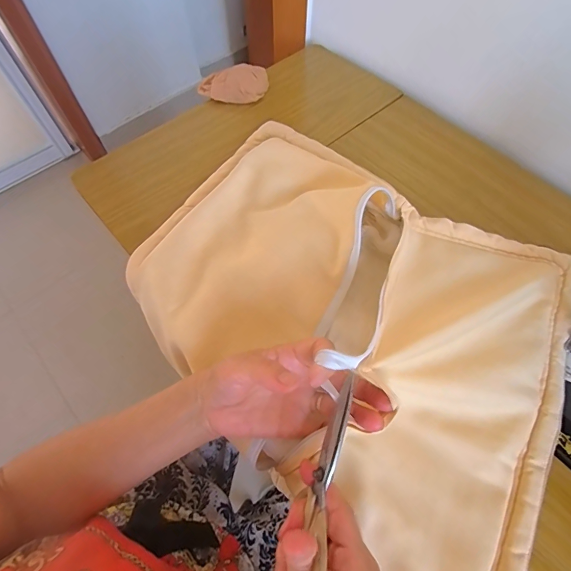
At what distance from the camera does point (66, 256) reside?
1396 mm

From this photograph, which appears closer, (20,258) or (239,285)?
(239,285)

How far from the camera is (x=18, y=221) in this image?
1.43m

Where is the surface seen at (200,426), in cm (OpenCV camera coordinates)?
(-6.7, 11.1, 28.4)

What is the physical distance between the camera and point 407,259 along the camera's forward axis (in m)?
0.33

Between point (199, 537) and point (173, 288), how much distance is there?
28.8 cm

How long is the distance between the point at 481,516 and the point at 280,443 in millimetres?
157

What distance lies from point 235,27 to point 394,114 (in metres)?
1.48

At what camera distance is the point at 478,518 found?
0.875 feet

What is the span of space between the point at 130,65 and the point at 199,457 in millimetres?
1665

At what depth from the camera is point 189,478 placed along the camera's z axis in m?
0.49

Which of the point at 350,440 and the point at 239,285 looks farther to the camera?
the point at 239,285

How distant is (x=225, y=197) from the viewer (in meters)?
0.40

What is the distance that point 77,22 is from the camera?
4.485 ft

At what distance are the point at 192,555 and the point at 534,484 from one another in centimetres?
33.0

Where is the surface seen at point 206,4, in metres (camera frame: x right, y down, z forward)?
(-0.354, -1.254, 1.606)

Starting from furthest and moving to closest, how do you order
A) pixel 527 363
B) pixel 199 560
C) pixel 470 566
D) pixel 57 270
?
pixel 57 270 > pixel 199 560 > pixel 527 363 > pixel 470 566

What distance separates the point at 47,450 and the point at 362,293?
0.999 ft

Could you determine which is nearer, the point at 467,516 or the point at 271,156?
the point at 467,516

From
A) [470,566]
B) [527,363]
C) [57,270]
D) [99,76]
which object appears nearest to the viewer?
[470,566]

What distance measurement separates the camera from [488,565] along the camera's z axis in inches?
10.00

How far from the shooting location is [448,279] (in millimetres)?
323

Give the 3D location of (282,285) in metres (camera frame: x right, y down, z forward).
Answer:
(-0.003, 0.000, 0.342)
